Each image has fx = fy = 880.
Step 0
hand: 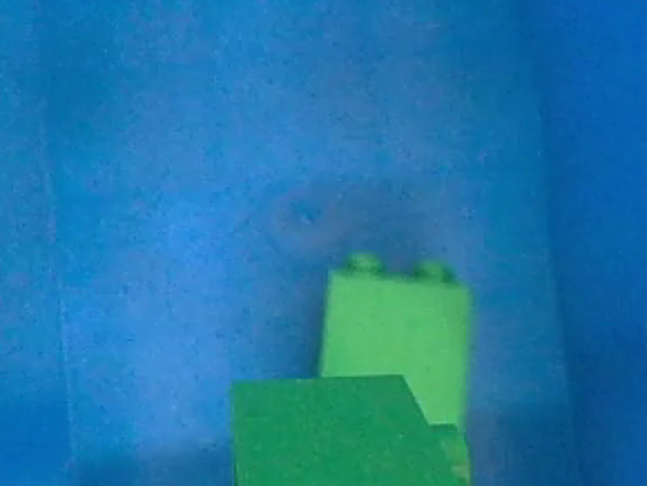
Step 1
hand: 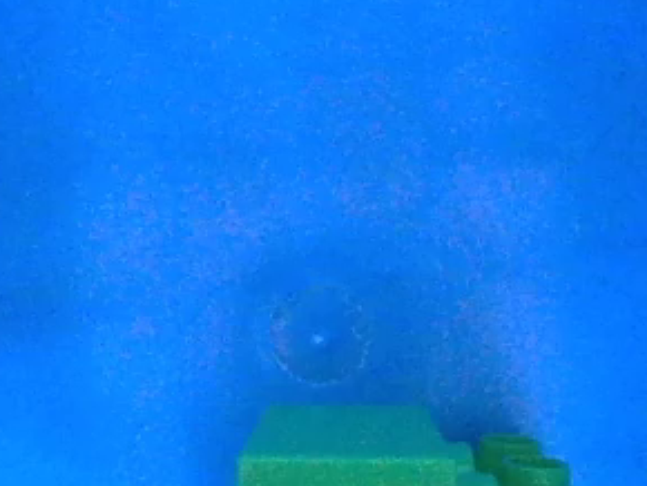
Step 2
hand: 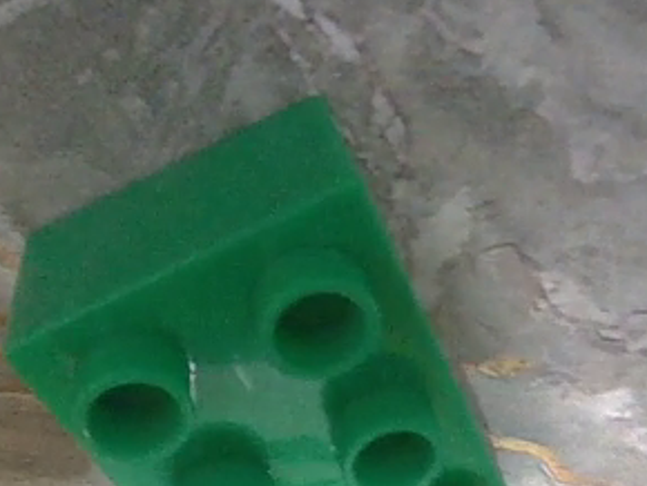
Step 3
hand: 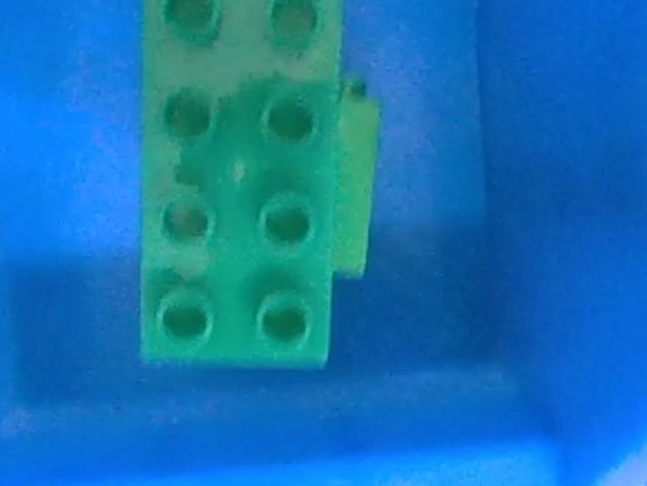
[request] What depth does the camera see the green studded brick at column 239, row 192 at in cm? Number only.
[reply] 14.3
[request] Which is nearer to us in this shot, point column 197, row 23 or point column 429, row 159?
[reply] point column 197, row 23
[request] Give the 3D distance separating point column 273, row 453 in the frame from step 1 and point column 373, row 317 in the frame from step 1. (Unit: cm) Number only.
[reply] 6.3
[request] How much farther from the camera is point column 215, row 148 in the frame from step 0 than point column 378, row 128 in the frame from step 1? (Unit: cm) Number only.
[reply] 8.8
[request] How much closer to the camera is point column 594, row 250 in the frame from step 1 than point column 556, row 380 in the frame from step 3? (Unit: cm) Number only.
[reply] 4.0
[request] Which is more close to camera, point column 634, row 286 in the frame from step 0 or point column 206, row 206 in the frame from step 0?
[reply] point column 634, row 286 in the frame from step 0
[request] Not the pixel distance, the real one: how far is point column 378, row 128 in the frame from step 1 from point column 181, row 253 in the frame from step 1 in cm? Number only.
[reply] 3.7
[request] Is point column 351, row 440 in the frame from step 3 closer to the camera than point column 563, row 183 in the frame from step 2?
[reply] No
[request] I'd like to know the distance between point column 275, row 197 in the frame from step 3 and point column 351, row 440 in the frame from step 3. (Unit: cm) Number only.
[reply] 7.1
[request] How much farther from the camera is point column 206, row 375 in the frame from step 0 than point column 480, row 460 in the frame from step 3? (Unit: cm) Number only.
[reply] 4.1
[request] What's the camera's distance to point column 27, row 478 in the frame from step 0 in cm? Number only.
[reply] 17.9
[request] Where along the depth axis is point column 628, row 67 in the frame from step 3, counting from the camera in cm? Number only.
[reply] 13.3
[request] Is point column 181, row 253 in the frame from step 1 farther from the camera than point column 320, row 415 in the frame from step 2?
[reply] Yes
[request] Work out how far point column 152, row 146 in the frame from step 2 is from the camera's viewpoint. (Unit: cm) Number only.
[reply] 8.3
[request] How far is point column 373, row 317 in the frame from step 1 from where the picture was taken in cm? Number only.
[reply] 13.8
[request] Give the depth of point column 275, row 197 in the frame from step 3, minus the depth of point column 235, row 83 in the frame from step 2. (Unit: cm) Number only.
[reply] 6.0
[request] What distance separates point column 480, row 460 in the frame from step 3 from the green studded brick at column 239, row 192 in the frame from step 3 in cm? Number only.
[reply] 7.8
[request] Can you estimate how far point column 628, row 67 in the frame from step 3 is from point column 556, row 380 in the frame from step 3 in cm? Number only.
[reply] 7.1
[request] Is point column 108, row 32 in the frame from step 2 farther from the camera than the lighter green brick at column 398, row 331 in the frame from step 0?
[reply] No
